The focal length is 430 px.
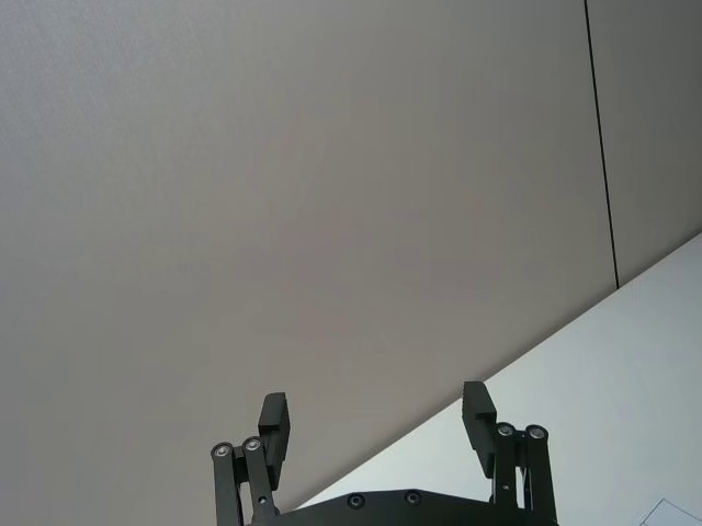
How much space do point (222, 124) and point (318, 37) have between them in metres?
0.094

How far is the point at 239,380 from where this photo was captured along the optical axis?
33.1cm

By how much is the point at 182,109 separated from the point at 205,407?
21.1 cm

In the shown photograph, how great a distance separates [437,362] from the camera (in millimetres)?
431

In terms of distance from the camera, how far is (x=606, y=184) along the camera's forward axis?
51.2cm

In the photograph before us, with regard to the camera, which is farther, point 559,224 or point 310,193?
point 559,224

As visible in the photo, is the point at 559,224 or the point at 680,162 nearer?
the point at 559,224

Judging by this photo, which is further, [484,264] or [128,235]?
[484,264]

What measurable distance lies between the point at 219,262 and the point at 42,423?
0.149 meters

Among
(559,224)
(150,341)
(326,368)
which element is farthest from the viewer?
(559,224)

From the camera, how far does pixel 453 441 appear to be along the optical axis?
0.348 m

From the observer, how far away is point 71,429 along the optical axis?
0.279 m

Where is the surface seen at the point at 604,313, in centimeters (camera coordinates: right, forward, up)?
(26.8, 45.1, -5.2)

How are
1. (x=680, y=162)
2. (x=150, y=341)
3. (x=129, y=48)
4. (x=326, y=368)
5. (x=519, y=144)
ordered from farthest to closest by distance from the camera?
1. (x=680, y=162)
2. (x=519, y=144)
3. (x=326, y=368)
4. (x=150, y=341)
5. (x=129, y=48)

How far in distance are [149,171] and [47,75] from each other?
0.071 metres

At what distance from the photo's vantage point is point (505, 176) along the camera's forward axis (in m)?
0.425

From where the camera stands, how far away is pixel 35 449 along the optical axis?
0.890ft

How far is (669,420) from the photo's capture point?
1.056ft

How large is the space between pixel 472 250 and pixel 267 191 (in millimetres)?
216

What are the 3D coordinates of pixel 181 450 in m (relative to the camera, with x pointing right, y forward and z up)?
(-0.126, 0.319, -0.139)

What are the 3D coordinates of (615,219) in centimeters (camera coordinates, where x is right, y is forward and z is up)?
(33.3, 53.6, 5.7)

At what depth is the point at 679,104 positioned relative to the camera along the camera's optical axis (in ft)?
1.792

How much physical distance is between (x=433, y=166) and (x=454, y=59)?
91 millimetres
